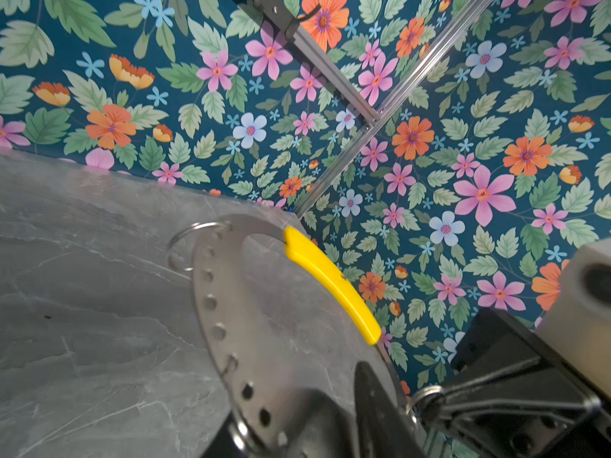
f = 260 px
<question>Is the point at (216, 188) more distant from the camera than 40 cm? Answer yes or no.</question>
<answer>Yes.</answer>
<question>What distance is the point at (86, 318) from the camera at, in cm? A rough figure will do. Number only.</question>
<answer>33</answer>
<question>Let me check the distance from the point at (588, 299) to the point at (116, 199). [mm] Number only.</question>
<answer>604</answer>
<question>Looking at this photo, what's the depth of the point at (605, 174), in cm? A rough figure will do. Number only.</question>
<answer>51</answer>
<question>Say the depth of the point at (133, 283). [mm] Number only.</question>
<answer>397</answer>
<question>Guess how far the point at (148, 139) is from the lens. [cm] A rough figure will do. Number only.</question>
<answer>53</answer>
